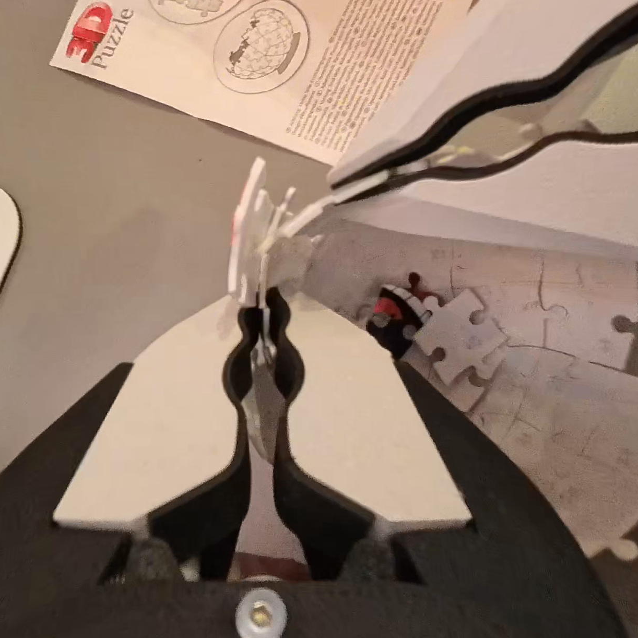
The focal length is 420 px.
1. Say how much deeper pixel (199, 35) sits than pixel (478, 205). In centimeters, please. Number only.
13.0
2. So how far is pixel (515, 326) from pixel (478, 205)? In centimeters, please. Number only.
8.5
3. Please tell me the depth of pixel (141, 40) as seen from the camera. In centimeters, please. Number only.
22.4
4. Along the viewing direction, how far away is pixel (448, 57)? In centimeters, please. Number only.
8.7
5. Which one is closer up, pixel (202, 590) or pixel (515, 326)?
pixel (202, 590)
